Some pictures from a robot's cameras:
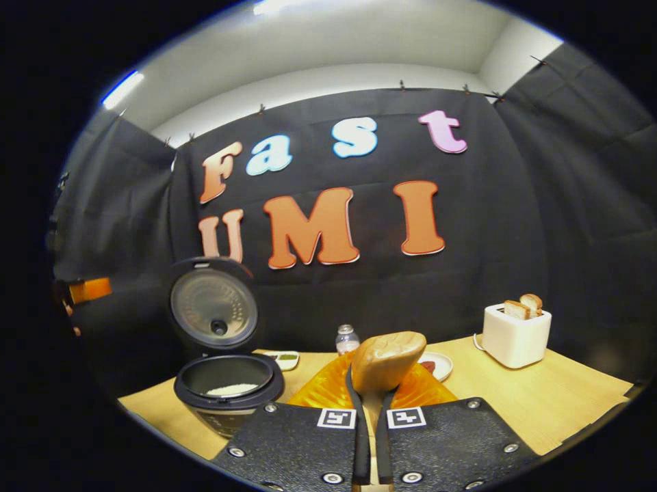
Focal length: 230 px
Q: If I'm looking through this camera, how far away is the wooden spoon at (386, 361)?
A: 3.2 inches.
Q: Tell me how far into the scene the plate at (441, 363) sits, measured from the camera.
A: 18.2 inches.
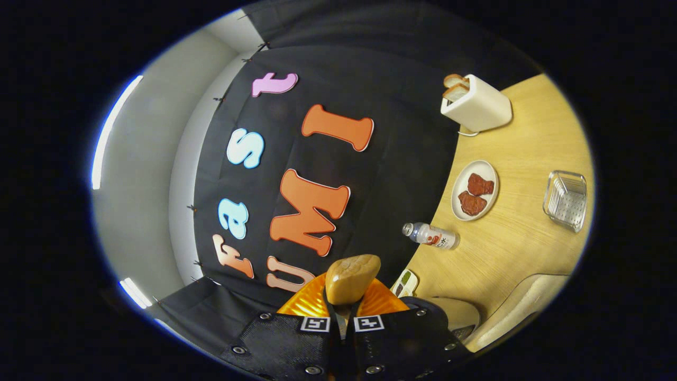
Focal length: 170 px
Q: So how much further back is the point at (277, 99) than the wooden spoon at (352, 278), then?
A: 21.7 inches.
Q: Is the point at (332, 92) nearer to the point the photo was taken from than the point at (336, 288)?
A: No.
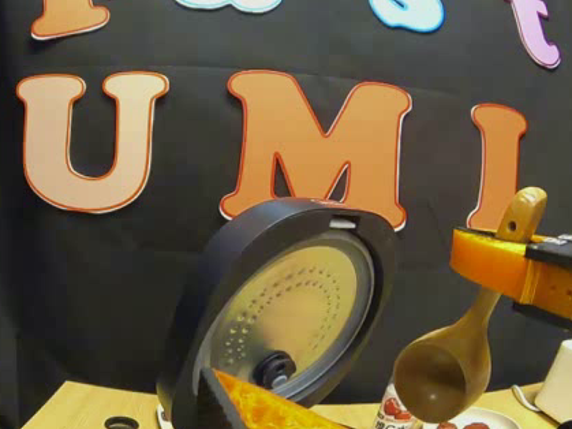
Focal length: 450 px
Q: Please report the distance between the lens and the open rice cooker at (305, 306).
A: 14.5 inches.
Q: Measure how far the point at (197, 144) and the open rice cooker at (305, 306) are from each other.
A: 18.9 inches.
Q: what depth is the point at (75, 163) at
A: 29.1 inches.
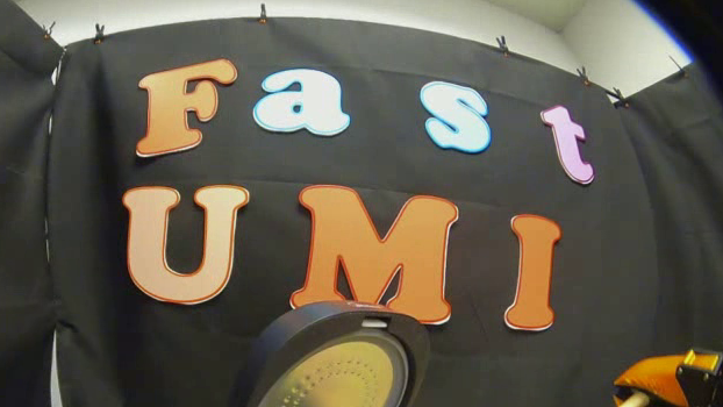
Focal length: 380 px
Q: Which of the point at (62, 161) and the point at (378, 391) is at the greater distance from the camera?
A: The point at (62, 161).
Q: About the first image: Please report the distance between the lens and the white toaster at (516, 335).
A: 12.6 inches.
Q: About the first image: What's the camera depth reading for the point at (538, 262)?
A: 22.8 inches.
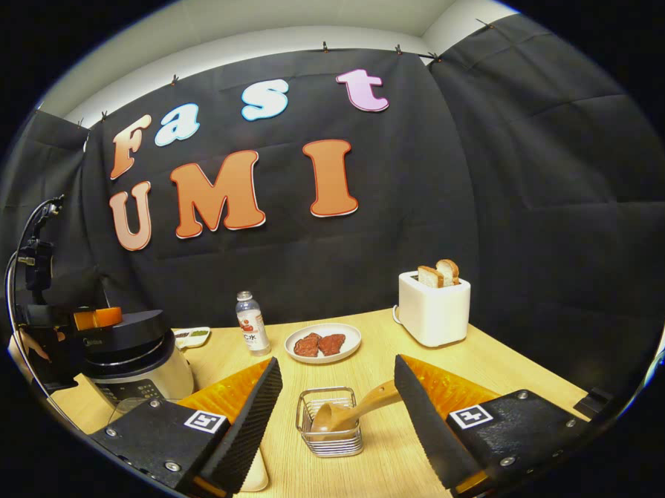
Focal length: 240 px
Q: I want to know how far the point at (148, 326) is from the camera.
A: 10.9 inches.
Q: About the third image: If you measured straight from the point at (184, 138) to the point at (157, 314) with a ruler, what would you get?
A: 14.8 inches.
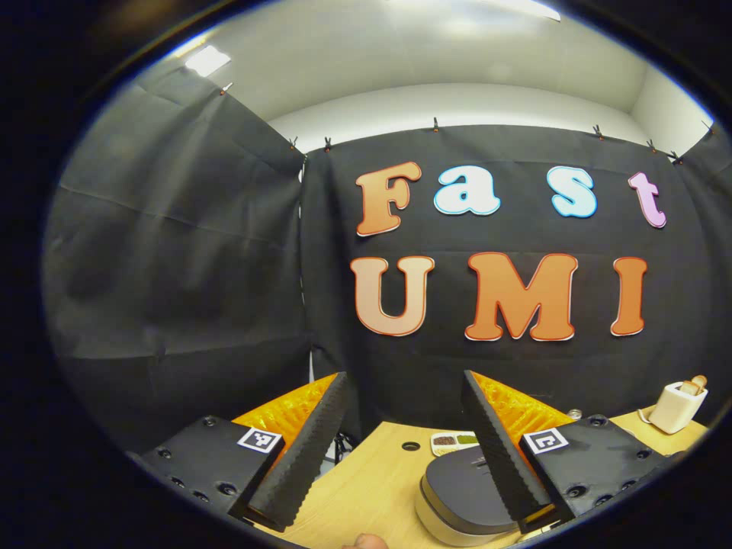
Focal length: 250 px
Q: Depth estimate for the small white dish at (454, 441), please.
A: 20.7 inches.
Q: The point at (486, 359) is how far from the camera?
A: 25.0 inches.
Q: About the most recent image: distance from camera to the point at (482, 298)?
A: 25.9 inches.
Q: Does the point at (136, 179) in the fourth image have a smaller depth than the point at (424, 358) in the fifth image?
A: No.
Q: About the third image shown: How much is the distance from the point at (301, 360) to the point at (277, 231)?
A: 6.8 inches.
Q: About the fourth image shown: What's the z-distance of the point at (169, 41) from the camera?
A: 35.3 inches.
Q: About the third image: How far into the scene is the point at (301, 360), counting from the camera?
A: 15.6 inches.
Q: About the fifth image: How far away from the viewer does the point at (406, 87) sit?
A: 29.0 inches.
